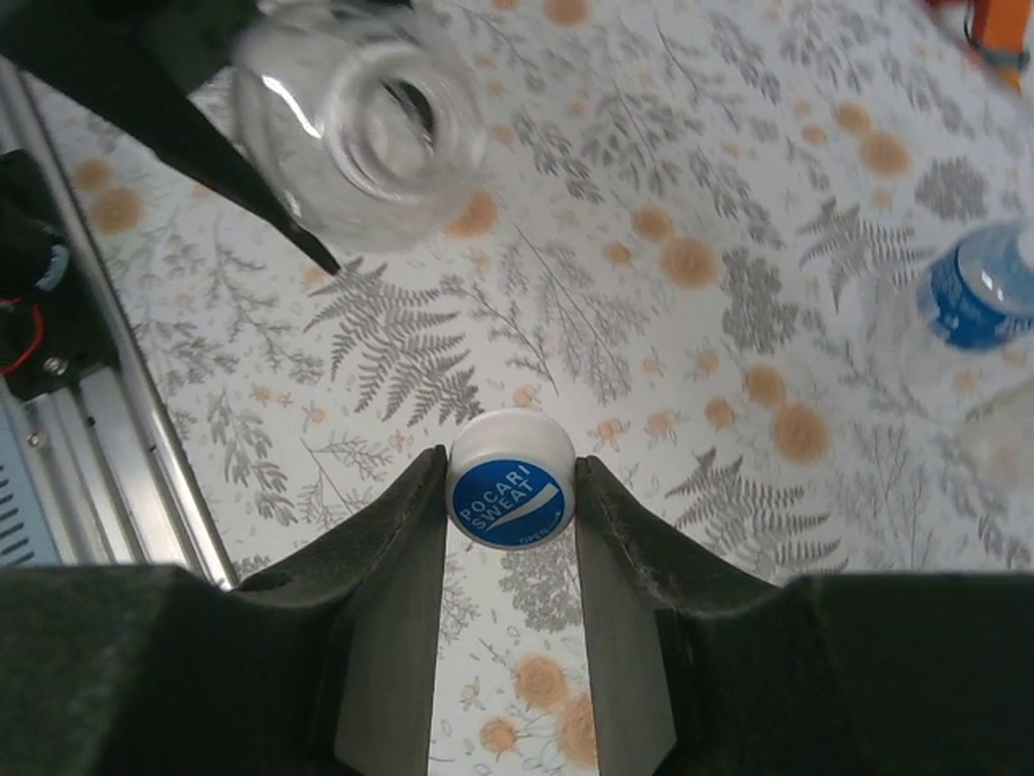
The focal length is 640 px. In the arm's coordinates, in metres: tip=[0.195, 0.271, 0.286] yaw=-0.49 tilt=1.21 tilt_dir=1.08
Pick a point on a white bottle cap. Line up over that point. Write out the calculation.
White bottle cap: at (509, 480)
Going straight down, the gripper lands at: (512, 467)
Error right in the image ≈ -0.001 m
Error up in the image ≈ -0.006 m
Image right, in the arm's axes = (cos(yaw), sin(yaw)) = (cos(-0.49), sin(-0.49)) = (0.882, -0.471)
Image up, in the arm's axes = (-sin(yaw), cos(yaw)) = (0.471, 0.882)
Move = error right × image right + error up × image up = -0.001 × (0.882, -0.471) + (-0.006) × (0.471, 0.882) = (-0.004, -0.005) m
Goal = tip + move = (0.195, 0.271) + (-0.004, -0.005) = (0.191, 0.266) m
Distance to move = √((-0.004)² + (-0.005)²) = 0.006 m
Lined up to begin with (within 0.02 m)? 0.006 < 0.02, so yes
